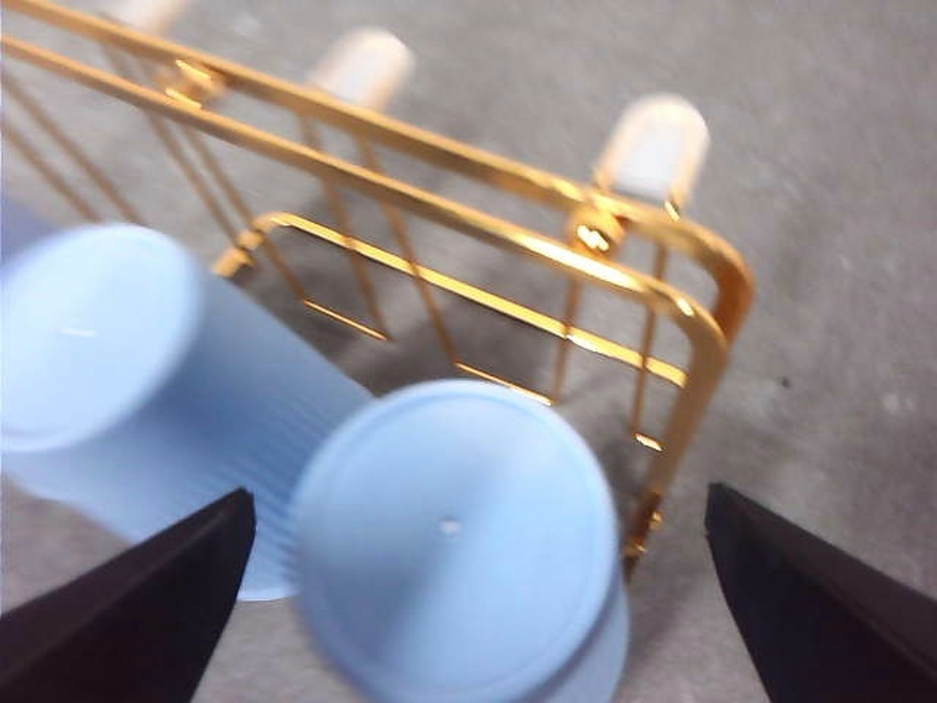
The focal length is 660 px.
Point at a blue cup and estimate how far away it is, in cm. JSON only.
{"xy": [161, 394], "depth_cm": 13.6}
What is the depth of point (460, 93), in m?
0.361
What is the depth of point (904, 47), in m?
0.329
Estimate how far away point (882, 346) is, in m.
0.265
